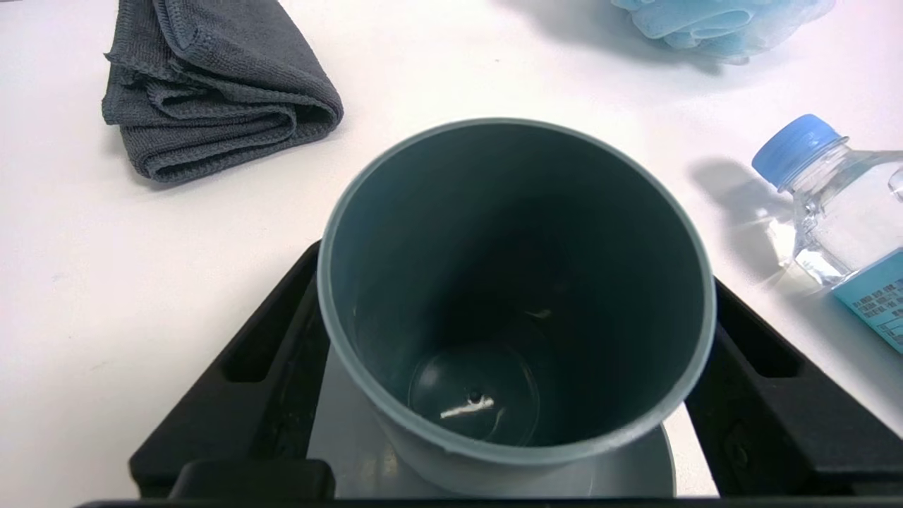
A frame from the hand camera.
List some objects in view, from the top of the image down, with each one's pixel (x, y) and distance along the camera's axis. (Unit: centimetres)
gray cloth: [196, 89], 20.7 cm
clear plastic bottle: [848, 202], 18.1 cm

